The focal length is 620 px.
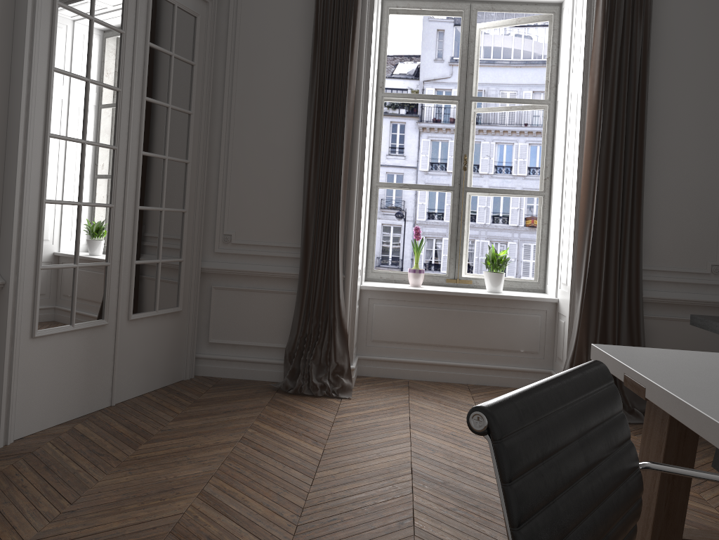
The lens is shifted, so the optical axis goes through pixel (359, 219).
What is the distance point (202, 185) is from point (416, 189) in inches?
67.3

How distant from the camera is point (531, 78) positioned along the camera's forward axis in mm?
7775

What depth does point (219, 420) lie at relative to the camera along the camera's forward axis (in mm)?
3508

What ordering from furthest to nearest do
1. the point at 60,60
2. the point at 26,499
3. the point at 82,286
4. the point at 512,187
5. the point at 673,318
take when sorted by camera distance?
the point at 512,187, the point at 673,318, the point at 82,286, the point at 60,60, the point at 26,499

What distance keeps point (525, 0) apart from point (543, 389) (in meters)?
4.63

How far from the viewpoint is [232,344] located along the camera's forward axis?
4467 mm

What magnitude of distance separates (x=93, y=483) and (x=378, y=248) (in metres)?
5.52

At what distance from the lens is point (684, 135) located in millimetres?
4266

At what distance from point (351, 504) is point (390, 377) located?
2178mm

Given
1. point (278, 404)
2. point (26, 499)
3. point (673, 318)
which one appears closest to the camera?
point (26, 499)

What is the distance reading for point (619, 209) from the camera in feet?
13.5

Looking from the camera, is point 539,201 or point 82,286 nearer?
point 82,286

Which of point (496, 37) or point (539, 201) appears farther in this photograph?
point (496, 37)

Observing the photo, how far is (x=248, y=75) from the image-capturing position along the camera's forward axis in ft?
14.7

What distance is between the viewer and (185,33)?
4128 millimetres

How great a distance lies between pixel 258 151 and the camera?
4.47 meters

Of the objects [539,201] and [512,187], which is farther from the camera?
[512,187]

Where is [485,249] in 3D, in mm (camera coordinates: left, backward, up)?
(-1592, -7839, -384)

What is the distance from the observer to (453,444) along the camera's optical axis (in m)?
3.35

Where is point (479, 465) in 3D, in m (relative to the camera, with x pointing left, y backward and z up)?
(-0.59, -3.07, -1.21)

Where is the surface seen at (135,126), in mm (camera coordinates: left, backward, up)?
(1339, -3716, 554)

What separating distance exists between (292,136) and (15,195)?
1970mm

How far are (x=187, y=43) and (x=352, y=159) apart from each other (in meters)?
1.35
